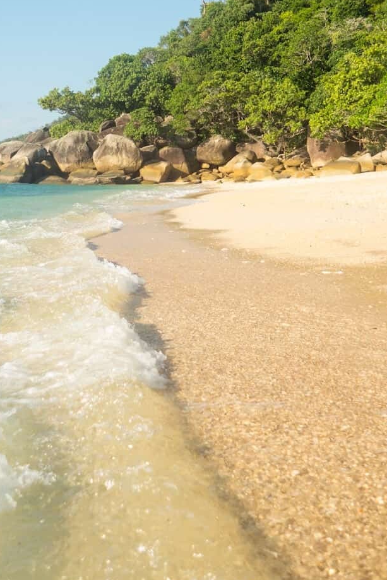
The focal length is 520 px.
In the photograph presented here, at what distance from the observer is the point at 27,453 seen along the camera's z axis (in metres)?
2.93

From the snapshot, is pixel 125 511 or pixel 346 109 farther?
pixel 346 109

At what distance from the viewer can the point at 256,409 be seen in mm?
3353

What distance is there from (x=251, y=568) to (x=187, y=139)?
43826mm

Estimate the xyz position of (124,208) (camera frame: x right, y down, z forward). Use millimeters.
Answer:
(-2603, -3071, 18994)

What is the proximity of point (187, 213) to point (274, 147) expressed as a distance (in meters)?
24.8

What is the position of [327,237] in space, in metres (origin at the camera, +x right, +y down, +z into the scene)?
(2.32, -0.97, 9.36)

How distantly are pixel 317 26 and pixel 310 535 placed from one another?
40.2 metres

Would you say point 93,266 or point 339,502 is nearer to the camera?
point 339,502

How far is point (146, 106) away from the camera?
44.6 m

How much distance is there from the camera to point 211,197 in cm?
2162

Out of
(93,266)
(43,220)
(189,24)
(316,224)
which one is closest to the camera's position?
(93,266)

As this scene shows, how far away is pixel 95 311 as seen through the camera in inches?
208

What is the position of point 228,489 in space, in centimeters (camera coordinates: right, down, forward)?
(15, 89, 260)

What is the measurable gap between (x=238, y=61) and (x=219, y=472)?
43.0m

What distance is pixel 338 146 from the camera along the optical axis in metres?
33.1

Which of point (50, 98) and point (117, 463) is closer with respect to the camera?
point (117, 463)

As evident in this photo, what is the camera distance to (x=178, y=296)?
6.14 m

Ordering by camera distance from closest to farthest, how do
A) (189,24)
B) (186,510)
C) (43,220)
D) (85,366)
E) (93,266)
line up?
(186,510), (85,366), (93,266), (43,220), (189,24)

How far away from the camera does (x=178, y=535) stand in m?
2.26

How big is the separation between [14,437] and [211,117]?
130 feet

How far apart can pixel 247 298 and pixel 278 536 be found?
3.67 meters

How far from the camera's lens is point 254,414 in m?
3.31
